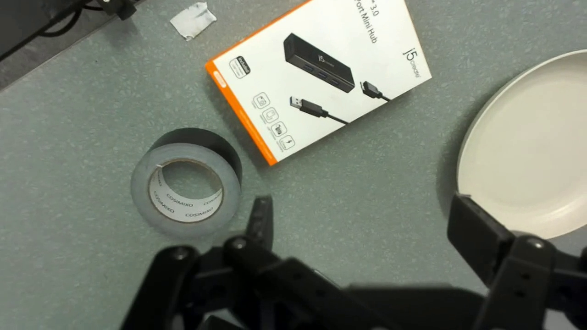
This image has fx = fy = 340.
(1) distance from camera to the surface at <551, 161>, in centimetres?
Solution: 44.5 centimetres from the camera.
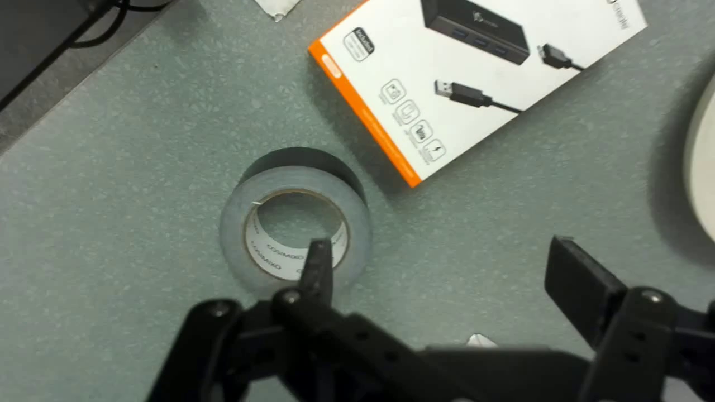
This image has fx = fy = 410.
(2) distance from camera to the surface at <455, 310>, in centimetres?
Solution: 41.2 centimetres from the camera.
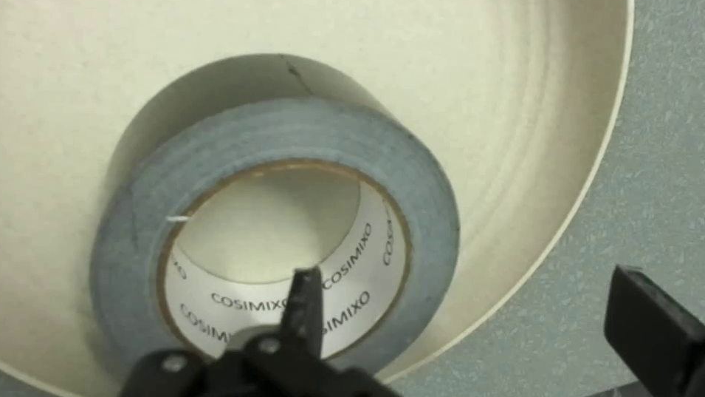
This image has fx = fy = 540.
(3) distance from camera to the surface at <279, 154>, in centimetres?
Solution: 14.3 centimetres from the camera.
